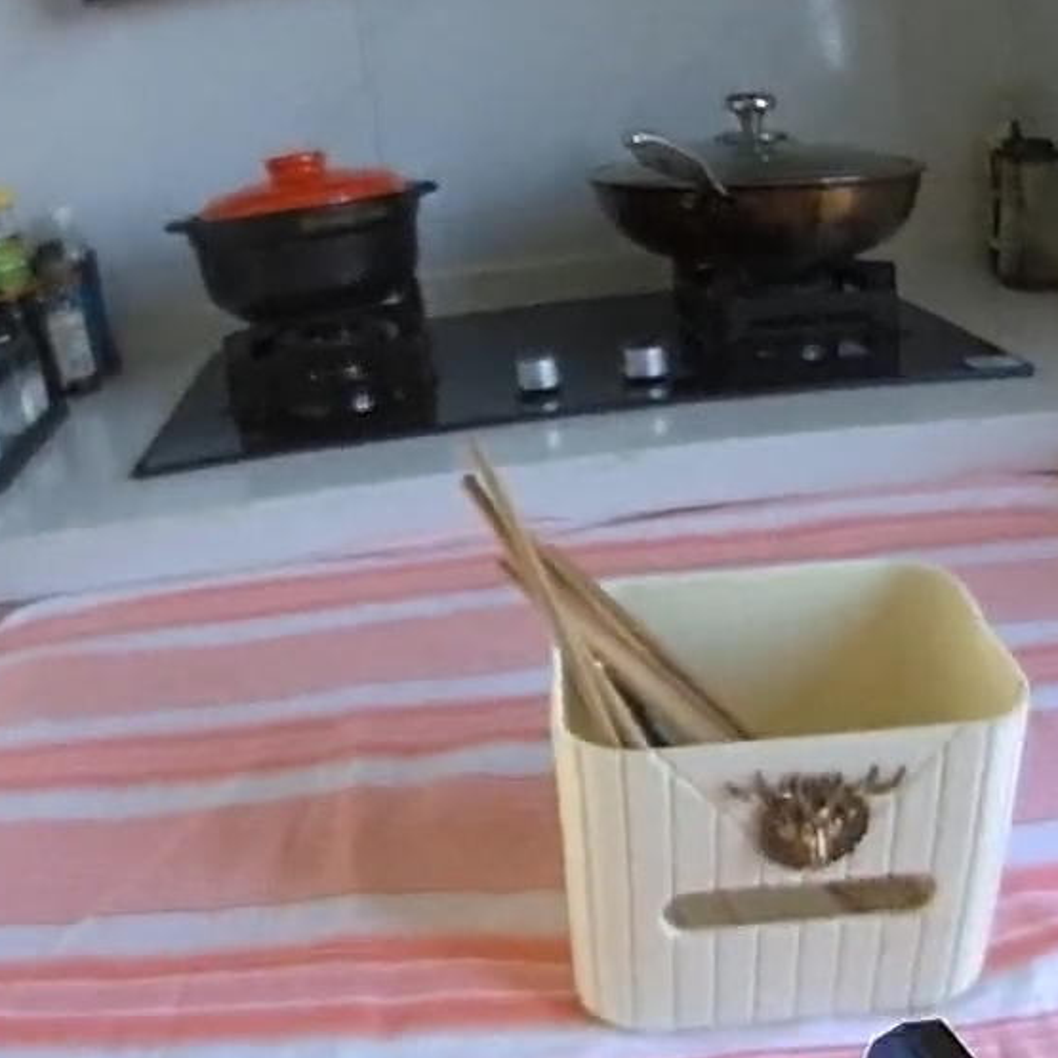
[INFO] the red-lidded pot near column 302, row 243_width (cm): 20.1
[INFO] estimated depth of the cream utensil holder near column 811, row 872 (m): 0.368
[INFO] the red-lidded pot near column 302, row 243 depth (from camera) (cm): 96.5
